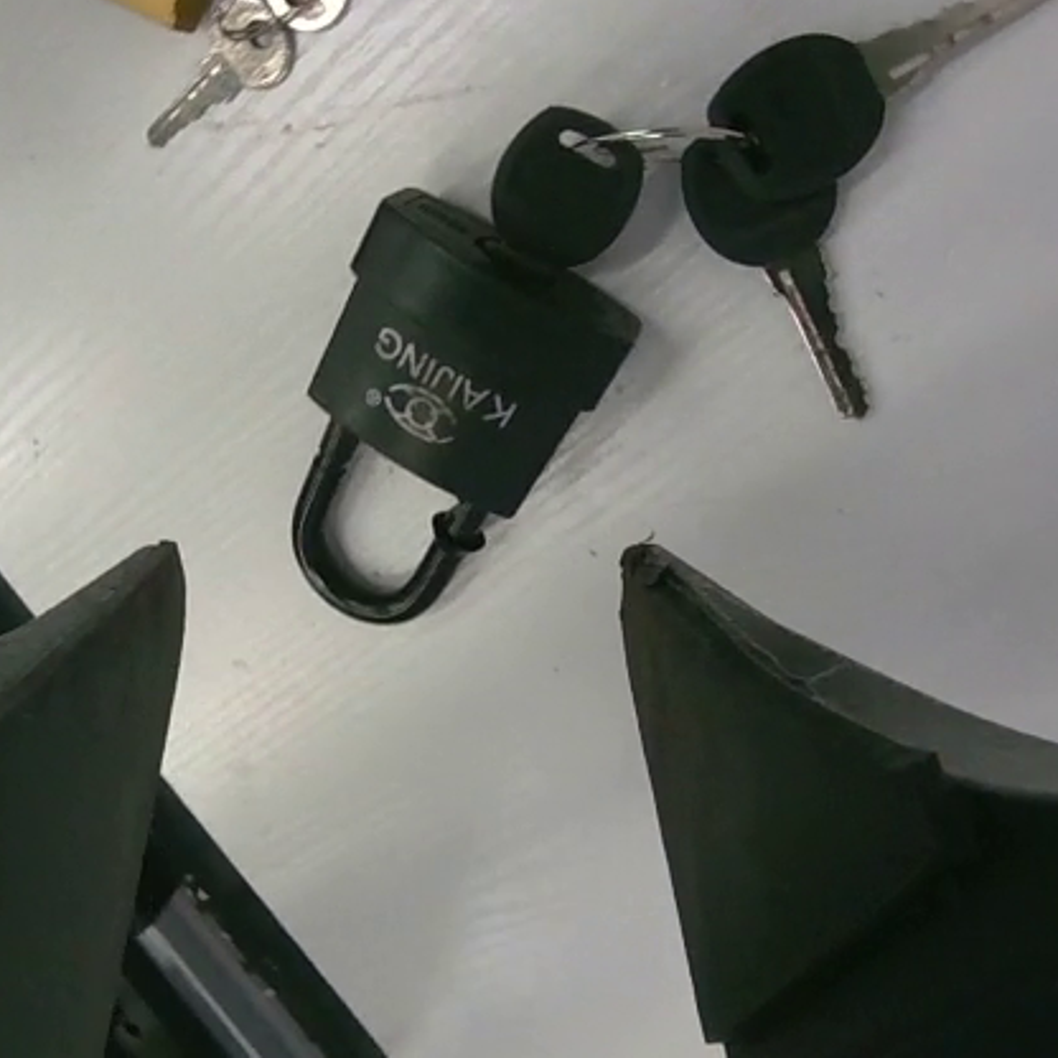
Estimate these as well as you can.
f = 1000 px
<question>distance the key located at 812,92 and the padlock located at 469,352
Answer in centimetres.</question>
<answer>7.6 cm.</answer>
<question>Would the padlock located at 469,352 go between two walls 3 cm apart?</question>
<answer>Nope.</answer>
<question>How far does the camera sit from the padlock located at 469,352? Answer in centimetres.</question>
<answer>19.3 cm.</answer>
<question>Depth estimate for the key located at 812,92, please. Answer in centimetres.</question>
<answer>17.4 cm.</answer>
